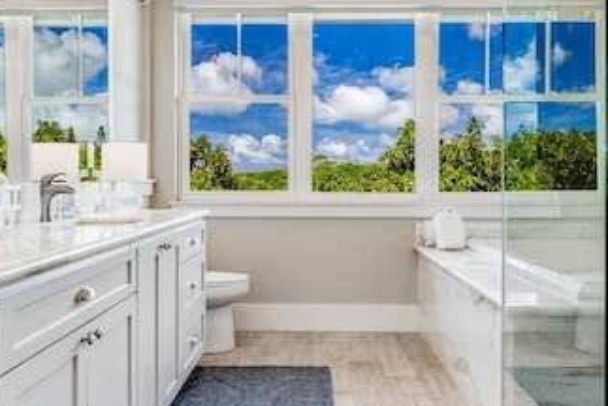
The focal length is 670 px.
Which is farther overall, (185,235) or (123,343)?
(185,235)

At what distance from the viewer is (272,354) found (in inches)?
151

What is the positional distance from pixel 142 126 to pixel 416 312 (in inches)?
83.9

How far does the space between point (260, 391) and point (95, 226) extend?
1.23 metres

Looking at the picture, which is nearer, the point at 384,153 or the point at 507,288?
the point at 507,288

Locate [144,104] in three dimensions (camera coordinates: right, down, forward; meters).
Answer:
(-1.01, -0.62, 4.18)

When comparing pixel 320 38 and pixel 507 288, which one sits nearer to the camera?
pixel 507 288

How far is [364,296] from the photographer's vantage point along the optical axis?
447cm

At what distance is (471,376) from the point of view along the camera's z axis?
3.02m

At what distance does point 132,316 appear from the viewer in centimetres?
214

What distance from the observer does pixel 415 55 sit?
4.52 m

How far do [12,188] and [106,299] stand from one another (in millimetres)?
507

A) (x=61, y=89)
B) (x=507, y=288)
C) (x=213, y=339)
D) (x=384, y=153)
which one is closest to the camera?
(x=507, y=288)

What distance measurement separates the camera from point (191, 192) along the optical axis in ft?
14.8

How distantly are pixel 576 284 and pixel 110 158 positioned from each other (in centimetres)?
221

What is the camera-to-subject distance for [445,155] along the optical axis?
455 cm

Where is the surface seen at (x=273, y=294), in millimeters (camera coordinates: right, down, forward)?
(-205, 603, 4460)

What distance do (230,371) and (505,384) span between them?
1876mm

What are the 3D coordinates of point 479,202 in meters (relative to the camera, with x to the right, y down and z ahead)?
(1.16, -0.01, 4.53)

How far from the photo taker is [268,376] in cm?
339

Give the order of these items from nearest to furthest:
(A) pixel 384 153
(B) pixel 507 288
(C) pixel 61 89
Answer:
(B) pixel 507 288, (C) pixel 61 89, (A) pixel 384 153

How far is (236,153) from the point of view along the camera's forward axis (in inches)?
179

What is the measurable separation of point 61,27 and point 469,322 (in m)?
2.20
